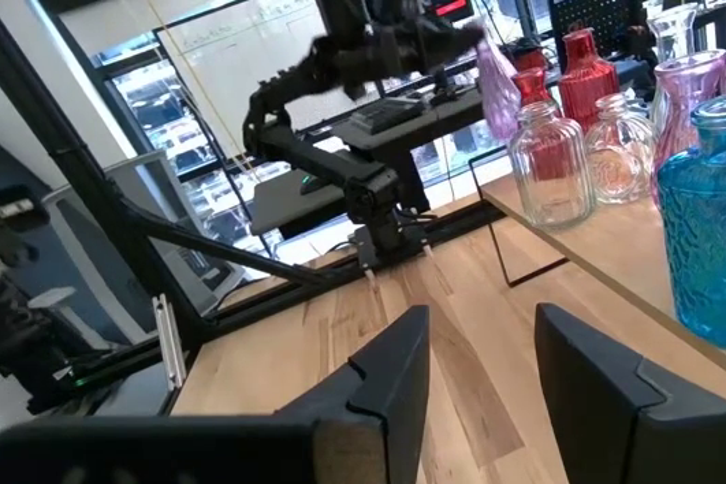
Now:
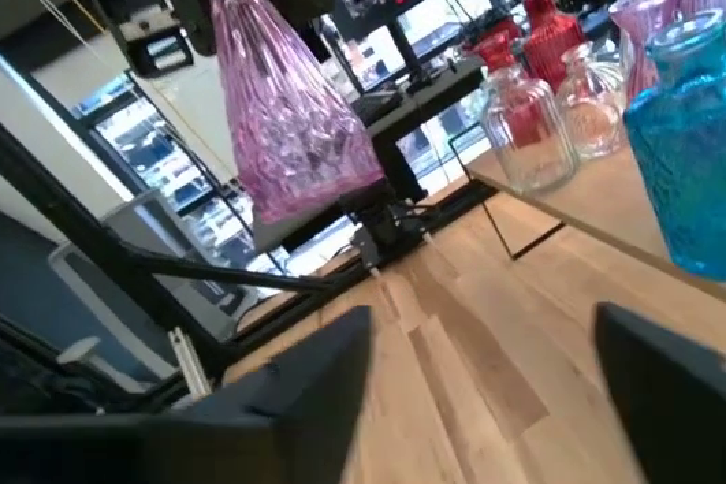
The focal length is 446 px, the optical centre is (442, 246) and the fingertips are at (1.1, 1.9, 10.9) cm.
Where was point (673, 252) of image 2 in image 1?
[680, 311]
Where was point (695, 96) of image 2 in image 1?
out of view
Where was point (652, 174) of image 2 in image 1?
[676, 234]
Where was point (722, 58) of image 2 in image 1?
out of view
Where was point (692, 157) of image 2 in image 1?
[719, 226]
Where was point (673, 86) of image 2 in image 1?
[709, 155]
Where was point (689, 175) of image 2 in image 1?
[713, 242]
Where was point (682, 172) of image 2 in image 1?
[707, 238]
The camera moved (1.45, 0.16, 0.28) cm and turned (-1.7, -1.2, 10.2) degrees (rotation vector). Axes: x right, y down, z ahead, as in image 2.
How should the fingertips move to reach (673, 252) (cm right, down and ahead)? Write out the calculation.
In image 1: (680, 311)
Lens distortion: small
With the camera's turn undone = (680, 311) rotated by (1.7, 1.2, -10.2) degrees = (698, 254)
Parallax in x = 698 − 673 = 25 px
Pixels from centre = 698 − 442 = 256 px
Depth = (focal length × move right − pixels from centre × move ahead) / parallax = (446 × 1.45 − 256 × 0.28) / 25 = (646.7 − 71.68) / 25 = 575.02 / 25 = 23.0 cm
Right of the camera = (x − centre x) × depth / focal length = (673 − 442) × 23.0 / 446 = 11.9 cm
Down from the camera = (y − centre y) × depth / focal length = (252 − 246) × 23.0 / 446 = 0.3 cm
Offset = (right, down, depth) − fingertips = (11.9, 0.3, 23.0) − (1.1, 1.9, 10.9) = (10.8, -1.6, 12.1) cm
Would the fingertips close on that exact spot? no
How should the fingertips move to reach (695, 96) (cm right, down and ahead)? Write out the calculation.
In image 1: out of view, so can't triangulate
Depth by eye ≈ 17.5 cm
Right of the camera = (x − centre x) × depth / focal length = (695 − 442) × 17.5 / 446 = 9.9 cm
Down from the camera = (y − centre y) × depth / focal length = (96 − 246) × 17.5 / 446 = -5.9 cm
Offset = (right, down, depth) − fingertips = (9.9, -5.9, 17.5) − (1.1, 1.9, 10.9) = (8.8, -7.8, 6.6) cm
Would the fingertips close on that exact spot? no
